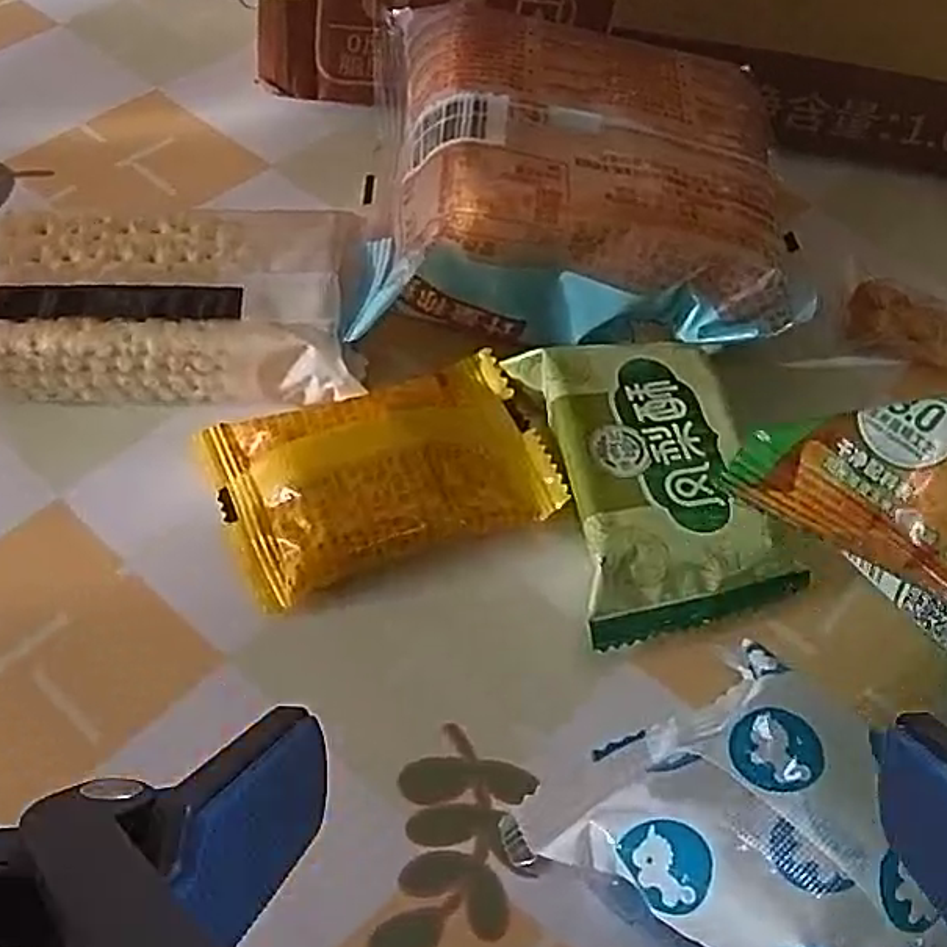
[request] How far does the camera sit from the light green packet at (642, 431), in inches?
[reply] ~9.7 in.
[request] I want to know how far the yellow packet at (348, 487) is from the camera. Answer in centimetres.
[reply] ~22.9 cm.
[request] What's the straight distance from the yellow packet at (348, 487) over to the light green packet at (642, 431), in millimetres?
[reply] ~63 mm.
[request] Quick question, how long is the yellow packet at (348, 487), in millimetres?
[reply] ~67 mm.
